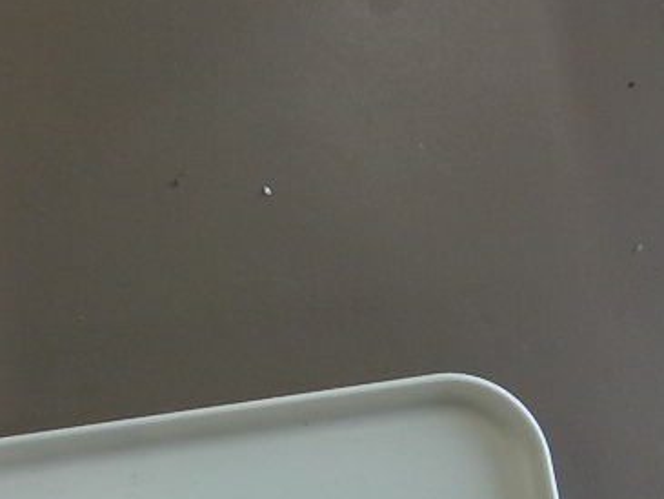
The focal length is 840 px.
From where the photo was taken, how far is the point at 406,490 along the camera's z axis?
0.300m

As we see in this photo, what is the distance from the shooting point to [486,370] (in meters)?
0.313

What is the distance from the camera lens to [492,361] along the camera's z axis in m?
0.314

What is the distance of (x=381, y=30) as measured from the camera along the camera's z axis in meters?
0.351

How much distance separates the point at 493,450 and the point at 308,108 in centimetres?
15.2

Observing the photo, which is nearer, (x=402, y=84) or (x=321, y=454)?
(x=321, y=454)

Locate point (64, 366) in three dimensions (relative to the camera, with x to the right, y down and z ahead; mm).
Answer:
(-103, 45, 319)

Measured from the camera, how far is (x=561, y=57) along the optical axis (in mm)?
345

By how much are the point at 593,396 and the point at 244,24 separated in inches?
7.97

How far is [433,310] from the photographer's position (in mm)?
320

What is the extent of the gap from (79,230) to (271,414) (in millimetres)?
108

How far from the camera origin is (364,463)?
30.3 cm

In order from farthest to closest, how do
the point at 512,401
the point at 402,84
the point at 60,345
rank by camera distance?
the point at 402,84 > the point at 60,345 > the point at 512,401

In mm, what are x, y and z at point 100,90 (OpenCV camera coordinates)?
(-95, -65, 348)

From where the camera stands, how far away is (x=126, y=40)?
354mm

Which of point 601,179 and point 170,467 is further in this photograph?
point 601,179

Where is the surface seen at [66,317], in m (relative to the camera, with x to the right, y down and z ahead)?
(-0.104, 0.027, 0.324)

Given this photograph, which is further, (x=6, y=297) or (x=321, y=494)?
(x=6, y=297)

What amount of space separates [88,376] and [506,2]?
0.224 metres

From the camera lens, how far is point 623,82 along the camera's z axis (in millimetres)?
341

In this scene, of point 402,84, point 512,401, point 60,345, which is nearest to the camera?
point 512,401

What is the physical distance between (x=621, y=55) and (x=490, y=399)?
0.149 m
